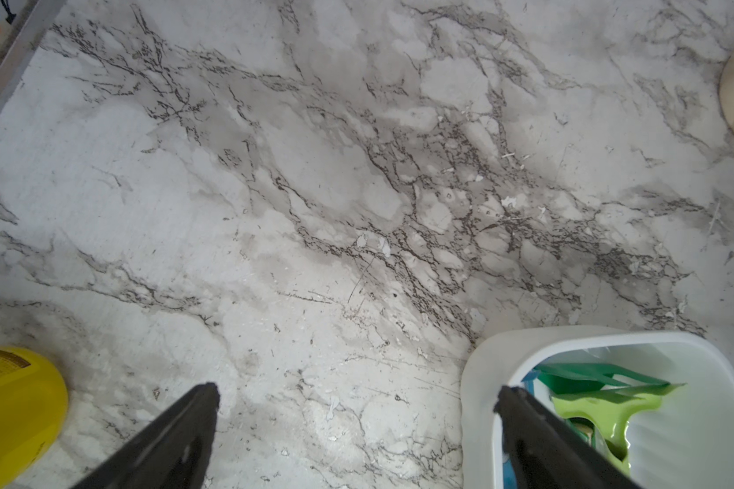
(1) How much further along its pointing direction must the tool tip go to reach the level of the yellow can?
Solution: 3.8 centimeters
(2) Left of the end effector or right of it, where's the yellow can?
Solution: left
